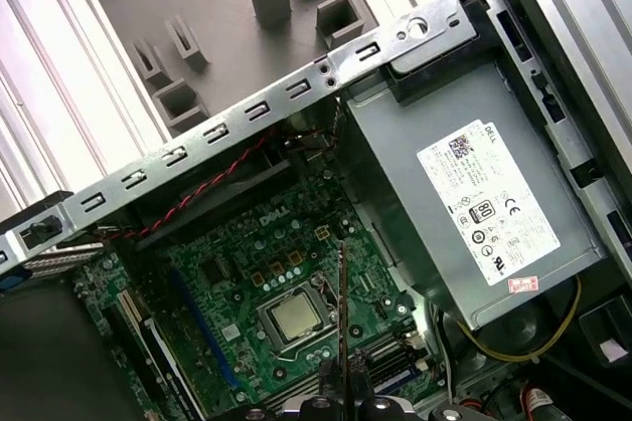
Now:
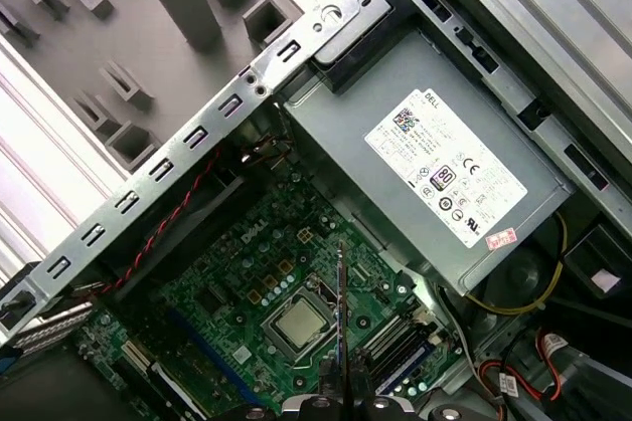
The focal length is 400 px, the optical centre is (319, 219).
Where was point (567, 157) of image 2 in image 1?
[608, 222]
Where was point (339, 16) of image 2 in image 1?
[424, 30]
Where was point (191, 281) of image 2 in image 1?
[200, 249]
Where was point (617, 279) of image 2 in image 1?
[625, 352]
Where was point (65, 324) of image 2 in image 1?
[71, 258]
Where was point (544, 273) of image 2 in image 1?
[543, 329]
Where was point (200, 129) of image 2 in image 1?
[264, 104]
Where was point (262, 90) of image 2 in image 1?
[332, 82]
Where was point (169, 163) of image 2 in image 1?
[225, 129]
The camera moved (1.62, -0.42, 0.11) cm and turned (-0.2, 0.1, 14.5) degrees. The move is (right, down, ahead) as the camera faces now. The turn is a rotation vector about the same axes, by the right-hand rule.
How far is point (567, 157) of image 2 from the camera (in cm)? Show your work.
Match in image 1: (608, 222)
Lens distortion: small
Corrected for the turn = (608, 222) rotated by (0.2, -0.1, -14.5) degrees = (598, 148)
Parallax in x = 598 - 567 = 31 px
Pixels from centre = 598 - 319 = 279 px
Depth = (focal length · move right - pixels from centre · move ahead) / parallax = (400 · 1.62 - 279 · 0.11) / 31 = (648 - 30.69) / 31 = 617.31 / 31 = 19.9 cm
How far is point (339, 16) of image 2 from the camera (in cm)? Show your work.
Match in image 1: (424, 30)
Lens distortion: small
Corrected for the turn = (424, 30) rotated by (0.2, -0.1, -14.5) degrees = (373, 8)
Parallax in x = 373 - 339 = 34 px
Pixels from centre = 373 - 319 = 54 px
Depth = (focal length · move right - pixels from centre · move ahead) / parallax = (400 · 1.62 - 54 · 0.11) / 34 = (648 - 5.94) / 34 = 642.06 / 34 = 18.9 cm
